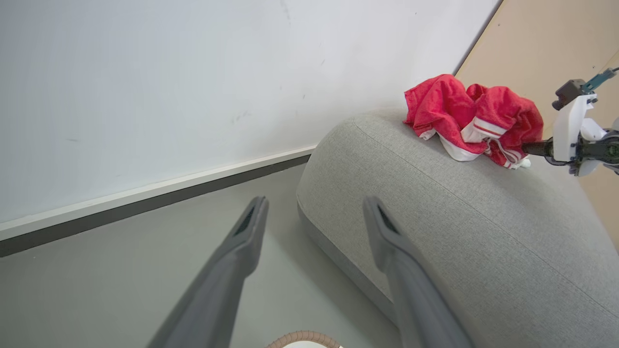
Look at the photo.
distance from the white wall located at x=144, y=96 to the red clothing located at x=464, y=114 is roughly 20.7 in
In camera coordinates, pixel x=378, y=292 has a depth of 17.6 in.
In this image, the depth of the grey seat located at x=483, y=232 is roughly 12.7 in.
The z-distance from the camera to the red clothing located at x=464, y=114 is 15.2 in.
Taking depth into account, pixel x=453, y=253 and the grey seat located at x=483, y=232 are 1.9 in apart.
The depth at the white wall located at x=144, y=96 is 14.6 in.
The vector from pixel x=378, y=292 to pixel x=244, y=40 has a length of 21.1 in.
From the lens, pixel x=244, y=40 is about 16.8 in away.
